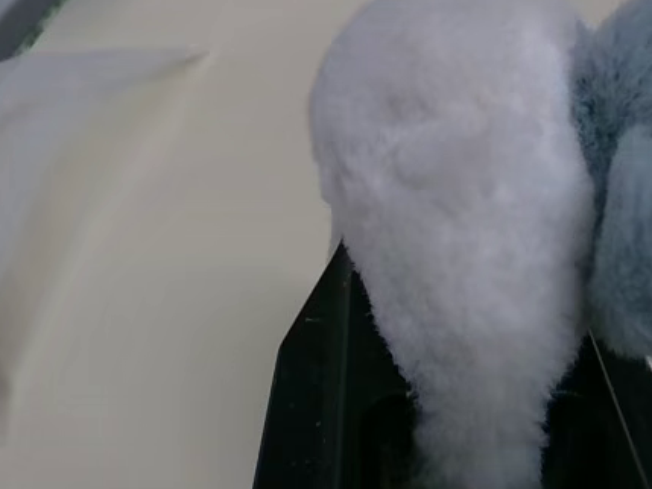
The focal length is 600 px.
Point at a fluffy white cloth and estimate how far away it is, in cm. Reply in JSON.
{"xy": [456, 181], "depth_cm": 6.1}
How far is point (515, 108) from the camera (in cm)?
6.2
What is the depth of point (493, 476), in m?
0.061
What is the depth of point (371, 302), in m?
0.067
